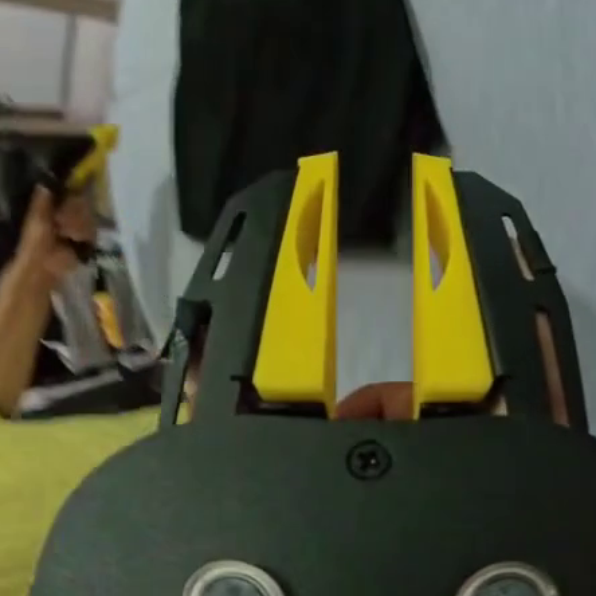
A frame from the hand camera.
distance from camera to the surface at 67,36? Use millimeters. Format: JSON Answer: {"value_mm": 2335}
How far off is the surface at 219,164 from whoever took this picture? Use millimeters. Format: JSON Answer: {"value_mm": 457}
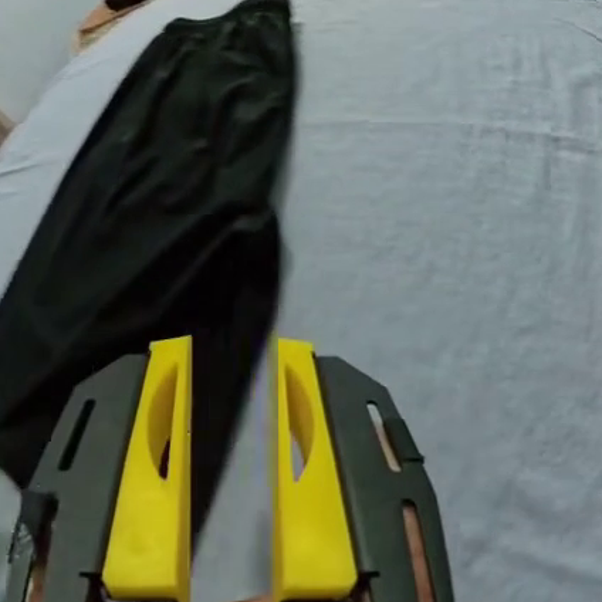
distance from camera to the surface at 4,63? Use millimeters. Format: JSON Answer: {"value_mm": 2164}
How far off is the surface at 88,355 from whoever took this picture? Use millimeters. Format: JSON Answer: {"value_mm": 367}
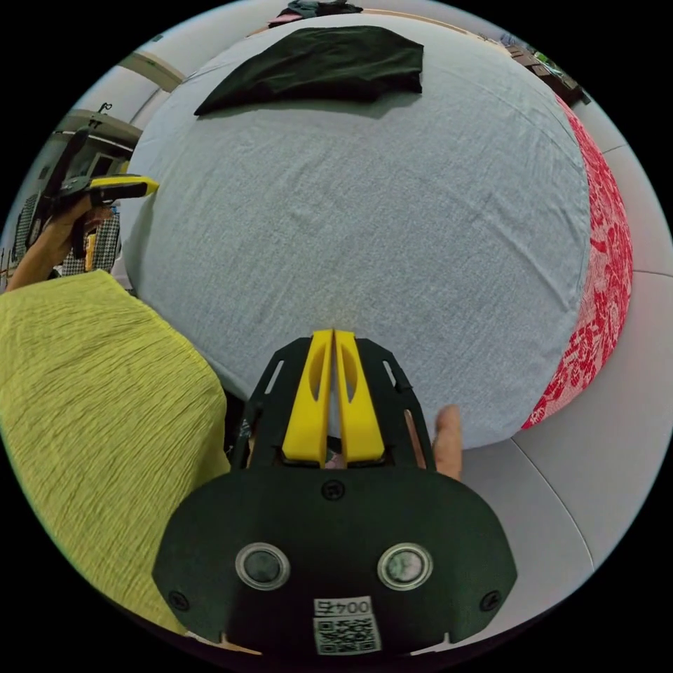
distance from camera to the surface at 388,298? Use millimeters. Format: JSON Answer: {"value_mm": 220}
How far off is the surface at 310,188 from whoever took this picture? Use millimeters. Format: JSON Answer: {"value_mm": 199}
